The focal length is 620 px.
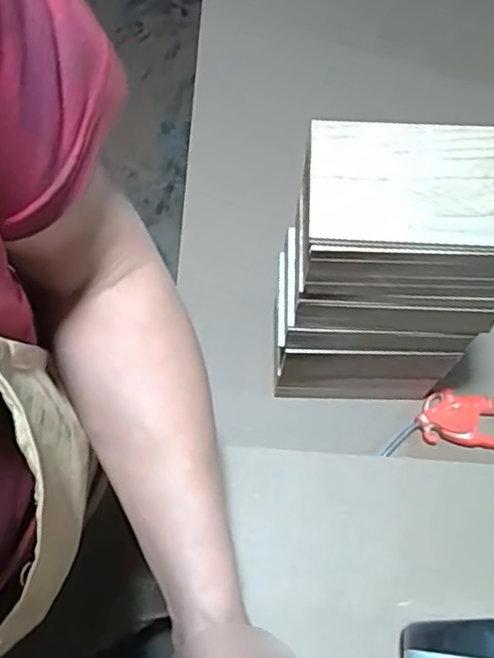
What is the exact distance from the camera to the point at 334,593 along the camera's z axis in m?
0.47

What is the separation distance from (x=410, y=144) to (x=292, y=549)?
31.8cm

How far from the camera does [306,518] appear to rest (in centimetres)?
49.9

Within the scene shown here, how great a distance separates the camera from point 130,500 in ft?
1.21

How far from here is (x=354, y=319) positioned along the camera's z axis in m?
0.51

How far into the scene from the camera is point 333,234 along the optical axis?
1.382 ft

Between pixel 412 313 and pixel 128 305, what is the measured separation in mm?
252

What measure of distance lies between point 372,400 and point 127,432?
39.1 cm

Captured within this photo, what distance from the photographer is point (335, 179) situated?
0.44m

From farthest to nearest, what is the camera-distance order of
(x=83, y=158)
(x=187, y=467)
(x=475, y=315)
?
(x=475, y=315), (x=187, y=467), (x=83, y=158)

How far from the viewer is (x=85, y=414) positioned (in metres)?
0.36

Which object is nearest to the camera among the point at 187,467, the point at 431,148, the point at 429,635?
the point at 187,467

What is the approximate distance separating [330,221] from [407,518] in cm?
24.8

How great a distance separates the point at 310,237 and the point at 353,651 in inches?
12.12

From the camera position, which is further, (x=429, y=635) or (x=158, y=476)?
(x=429, y=635)

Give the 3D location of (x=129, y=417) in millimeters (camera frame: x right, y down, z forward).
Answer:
(-68, 52, 349)

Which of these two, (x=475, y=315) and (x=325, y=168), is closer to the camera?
(x=325, y=168)

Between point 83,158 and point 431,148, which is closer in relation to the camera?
point 83,158

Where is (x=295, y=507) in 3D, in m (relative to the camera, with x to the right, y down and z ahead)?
(0.039, 0.149, 0.503)

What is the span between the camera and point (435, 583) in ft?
1.56

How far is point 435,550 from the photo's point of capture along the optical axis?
0.49 meters

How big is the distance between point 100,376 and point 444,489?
1.017 feet

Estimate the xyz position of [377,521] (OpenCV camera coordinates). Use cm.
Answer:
(10.6, 15.8, 49.7)
